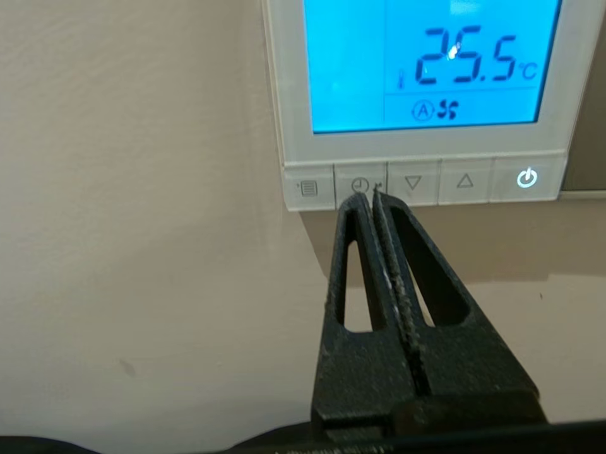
<question>Estimate depth: the point at (239, 364). Use cm.</question>
<answer>Around 18.3 centimetres</answer>
<question>Estimate depth: the point at (47, 258). Use cm.</question>
<answer>Around 15.9 centimetres</answer>
<question>Estimate depth: the point at (344, 162). Use cm.</question>
<answer>Around 11.7 centimetres</answer>
<question>Estimate depth: the point at (91, 420). Use cm.</question>
<answer>Around 20.8 centimetres</answer>
<question>Estimate depth: the point at (451, 174). Use cm.</question>
<answer>Around 11.7 centimetres</answer>
<question>Estimate depth: the point at (194, 369). Use cm.</question>
<answer>Around 18.7 centimetres</answer>
<question>Work out how far the point at (138, 101) is from the camera's viewpoint. Use cm.</question>
<answer>Around 12.8 centimetres</answer>
